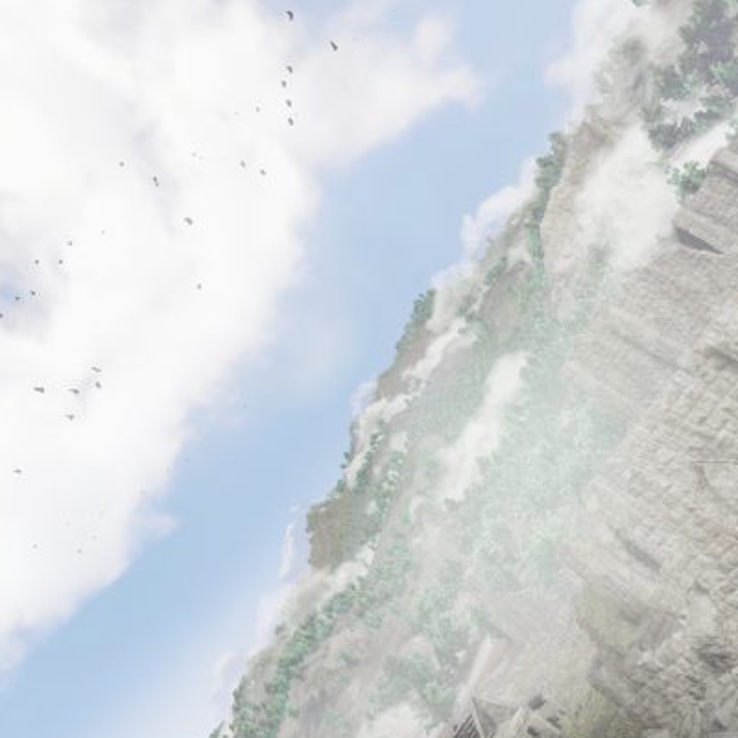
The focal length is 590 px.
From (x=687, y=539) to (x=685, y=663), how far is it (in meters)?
5.12

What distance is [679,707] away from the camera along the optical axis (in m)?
21.3

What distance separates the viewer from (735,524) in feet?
59.1

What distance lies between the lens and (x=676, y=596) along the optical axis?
25742 millimetres

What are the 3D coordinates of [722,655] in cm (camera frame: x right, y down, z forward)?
(1160, 941, 1919)

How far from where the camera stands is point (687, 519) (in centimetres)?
1889

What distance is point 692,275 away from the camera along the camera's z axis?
114ft

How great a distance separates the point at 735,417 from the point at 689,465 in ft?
6.90

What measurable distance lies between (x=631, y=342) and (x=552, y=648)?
48.0 m

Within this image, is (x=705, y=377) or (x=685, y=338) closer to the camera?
(x=705, y=377)

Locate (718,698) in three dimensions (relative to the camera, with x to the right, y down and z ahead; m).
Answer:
(11.35, 10.68, 18.95)

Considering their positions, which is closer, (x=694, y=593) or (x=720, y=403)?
(x=720, y=403)

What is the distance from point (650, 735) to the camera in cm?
2158

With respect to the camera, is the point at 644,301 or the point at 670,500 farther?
the point at 644,301

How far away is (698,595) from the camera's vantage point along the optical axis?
20648 millimetres

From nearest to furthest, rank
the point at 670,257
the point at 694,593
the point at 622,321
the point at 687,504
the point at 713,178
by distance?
the point at 687,504
the point at 694,593
the point at 670,257
the point at 622,321
the point at 713,178

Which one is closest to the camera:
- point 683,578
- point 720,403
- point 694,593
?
point 720,403

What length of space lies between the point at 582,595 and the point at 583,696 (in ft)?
20.0

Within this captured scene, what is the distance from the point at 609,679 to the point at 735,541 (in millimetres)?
8196

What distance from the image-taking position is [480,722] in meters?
46.6

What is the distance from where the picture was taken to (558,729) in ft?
145

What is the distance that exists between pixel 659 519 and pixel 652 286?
20.9 meters

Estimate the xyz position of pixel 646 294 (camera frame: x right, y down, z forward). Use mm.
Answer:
(17192, -4562, 36509)
